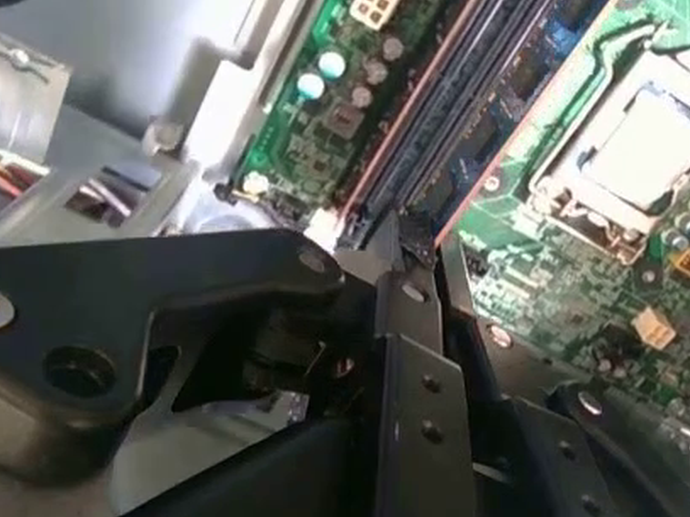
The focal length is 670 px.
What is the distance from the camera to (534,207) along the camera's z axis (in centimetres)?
24.0

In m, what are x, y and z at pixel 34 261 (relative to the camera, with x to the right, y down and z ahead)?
(-0.037, 0.000, 0.083)

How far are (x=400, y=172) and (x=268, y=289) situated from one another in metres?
0.141

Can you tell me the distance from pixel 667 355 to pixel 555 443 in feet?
0.694

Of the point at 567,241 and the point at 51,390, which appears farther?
the point at 567,241

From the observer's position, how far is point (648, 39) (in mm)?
213

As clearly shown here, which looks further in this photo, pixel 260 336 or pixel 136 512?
pixel 260 336

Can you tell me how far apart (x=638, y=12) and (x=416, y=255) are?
13.2cm

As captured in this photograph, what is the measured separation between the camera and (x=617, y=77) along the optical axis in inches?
8.65

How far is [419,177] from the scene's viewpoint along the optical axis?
0.235 metres

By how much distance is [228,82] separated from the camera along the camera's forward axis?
0.774ft

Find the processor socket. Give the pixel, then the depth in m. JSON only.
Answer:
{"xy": [643, 138], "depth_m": 0.225}

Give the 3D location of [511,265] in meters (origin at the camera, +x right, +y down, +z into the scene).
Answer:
(0.064, 0.003, 0.256)

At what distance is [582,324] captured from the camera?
0.267 metres

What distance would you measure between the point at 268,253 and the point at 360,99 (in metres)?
0.121

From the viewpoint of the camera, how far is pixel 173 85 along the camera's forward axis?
24.9 centimetres

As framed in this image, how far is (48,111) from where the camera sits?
19.5cm

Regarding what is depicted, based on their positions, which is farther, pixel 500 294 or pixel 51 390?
pixel 500 294
